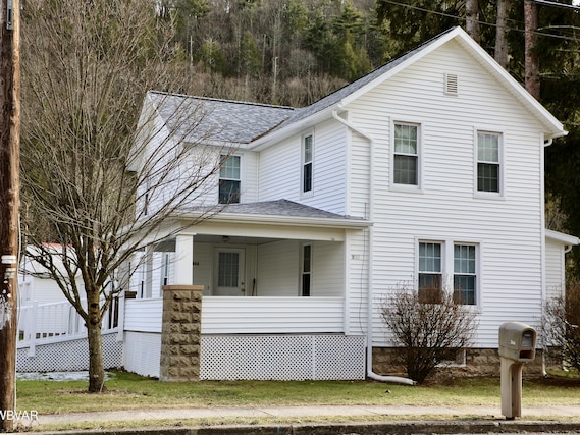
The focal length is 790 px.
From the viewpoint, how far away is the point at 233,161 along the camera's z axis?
22.0 metres

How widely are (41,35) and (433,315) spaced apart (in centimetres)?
949

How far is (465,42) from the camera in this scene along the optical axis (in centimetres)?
1908

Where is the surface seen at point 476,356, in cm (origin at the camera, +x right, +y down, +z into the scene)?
(441, 328, 1873)

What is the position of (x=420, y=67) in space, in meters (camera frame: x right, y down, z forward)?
(3.13, -3.60, 18.98)

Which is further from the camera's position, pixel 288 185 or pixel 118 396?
pixel 288 185

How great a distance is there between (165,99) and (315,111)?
690 centimetres

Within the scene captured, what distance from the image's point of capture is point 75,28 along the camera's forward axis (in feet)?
40.7

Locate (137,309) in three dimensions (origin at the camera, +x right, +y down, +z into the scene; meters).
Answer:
(-3.64, 2.18, 18.74)

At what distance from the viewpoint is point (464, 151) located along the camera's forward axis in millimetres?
19210

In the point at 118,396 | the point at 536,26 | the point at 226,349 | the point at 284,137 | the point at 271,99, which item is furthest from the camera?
the point at 271,99

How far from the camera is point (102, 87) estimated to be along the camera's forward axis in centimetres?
1249

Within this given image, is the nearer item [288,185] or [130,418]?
[130,418]

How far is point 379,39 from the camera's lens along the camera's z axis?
53798 mm

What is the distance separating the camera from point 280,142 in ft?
69.7

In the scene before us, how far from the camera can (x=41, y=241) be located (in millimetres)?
13215

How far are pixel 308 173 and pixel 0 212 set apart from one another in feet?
36.8

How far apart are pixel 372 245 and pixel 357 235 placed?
42cm

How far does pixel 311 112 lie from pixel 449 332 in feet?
22.9

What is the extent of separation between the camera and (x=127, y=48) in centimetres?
1289

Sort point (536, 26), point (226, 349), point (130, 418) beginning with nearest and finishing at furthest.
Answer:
point (130, 418) < point (226, 349) < point (536, 26)

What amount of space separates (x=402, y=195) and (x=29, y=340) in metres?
9.56
